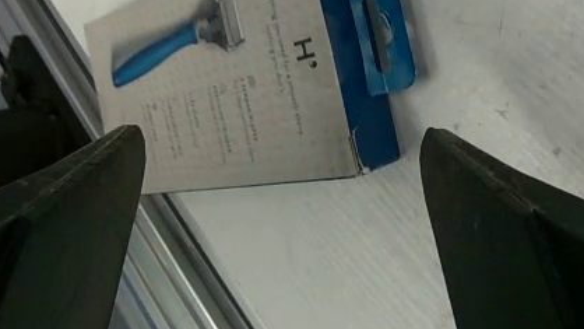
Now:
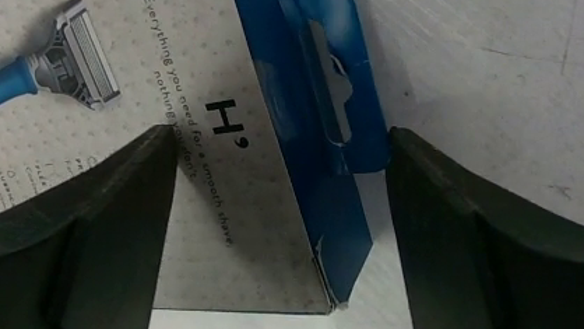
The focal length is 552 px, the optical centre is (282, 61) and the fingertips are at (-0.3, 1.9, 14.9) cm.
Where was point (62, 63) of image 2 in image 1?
[214, 23]
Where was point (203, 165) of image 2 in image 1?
[288, 83]
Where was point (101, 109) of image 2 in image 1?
[232, 51]
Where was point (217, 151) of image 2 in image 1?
[297, 72]
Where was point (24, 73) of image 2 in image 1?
[192, 31]
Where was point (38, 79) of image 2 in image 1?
[199, 34]
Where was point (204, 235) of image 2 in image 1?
[286, 130]
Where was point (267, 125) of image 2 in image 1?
[329, 52]
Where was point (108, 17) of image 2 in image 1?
out of view
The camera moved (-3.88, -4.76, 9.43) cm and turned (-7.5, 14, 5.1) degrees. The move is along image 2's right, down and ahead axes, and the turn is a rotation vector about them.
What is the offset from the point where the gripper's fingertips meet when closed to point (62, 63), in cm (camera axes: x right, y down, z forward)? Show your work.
In image 1: (214, 23)
Lens distortion: small
Corrected for the turn = (214, 23) rotated by (7.5, -14, -5.1) degrees = (60, -43)
Shift in y = -43 − 63 = -106 px
Pixels from centre = -43 − 61 = -104 px
Depth = (focal length × move down − pixels from centre × move ahead) / shift = (552 × (-4.76) − (-104) × 9.43) / (-106) = (-2627.52 − (-980.72)) / (-106) = -1646.8 / (-106) = 15.5 cm
Right of the camera = (x − centre x) × depth / focal length = (62 − 282) × 15.5 / 552 = -6.2 cm
Down from the camera = (y − centre y) × depth / focal length = (63 − 61) × 15.5 / 552 = 0.1 cm
From the fingertips = (right, down, depth) − fingertips = (-6.2, 0.1, 15.5) − (-0.3, 1.9, 14.9) = (-5.9, -1.8, 0.6) cm
Would closing now pinch that exact spot? no
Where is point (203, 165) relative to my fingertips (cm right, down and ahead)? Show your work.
In image 1: (288, 83)
Lens distortion: small
Corrected for the turn = (288, 83) rotated by (7.5, -14, -5.1) degrees = (149, 15)
Shift in y = 15 − 165 = -150 px
Pixels from centre = 15 − 61 = -46 px
Depth = (focal length × move down − pixels from centre × move ahead) / shift = (552 × (-4.76) − (-46) × 9.43) / (-150) = (-2627.52 − (-433.78)) / (-150) = -2193.74 / (-150) = 14.6 cm
Right of the camera = (x − centre x) × depth / focal length = (203 − 282) × 14.6 / 552 = -2.1 cm
Down from the camera = (y − centre y) × depth / focal length = (165 − 61) × 14.6 / 552 = 2.8 cm
From the fingertips = (right, down, depth) − fingertips = (-2.1, 2.8, 14.6) − (-0.3, 1.9, 14.9) = (-1.8, 0.9, -0.3) cm
Would closing now pinch that exact spot? yes
